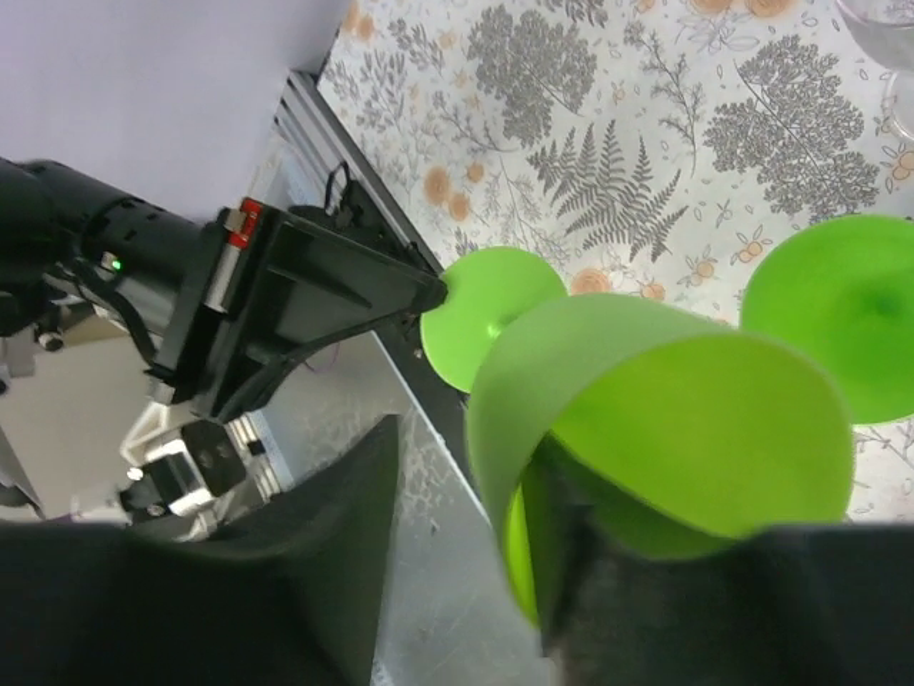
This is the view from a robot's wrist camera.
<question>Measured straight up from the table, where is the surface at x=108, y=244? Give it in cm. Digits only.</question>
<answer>35.5</answer>
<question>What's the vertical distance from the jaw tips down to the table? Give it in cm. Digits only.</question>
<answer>32.7</answer>
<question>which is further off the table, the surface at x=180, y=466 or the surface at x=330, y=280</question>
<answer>surface at x=180, y=466</answer>
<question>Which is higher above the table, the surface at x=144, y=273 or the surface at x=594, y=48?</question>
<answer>surface at x=144, y=273</answer>
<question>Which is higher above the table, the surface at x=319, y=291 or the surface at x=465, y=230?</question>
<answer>surface at x=319, y=291</answer>
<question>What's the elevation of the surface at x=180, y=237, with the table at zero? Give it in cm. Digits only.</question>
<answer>33.0</answer>
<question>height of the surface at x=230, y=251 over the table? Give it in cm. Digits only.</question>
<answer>32.3</answer>
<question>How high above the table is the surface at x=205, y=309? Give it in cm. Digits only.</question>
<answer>33.1</answer>
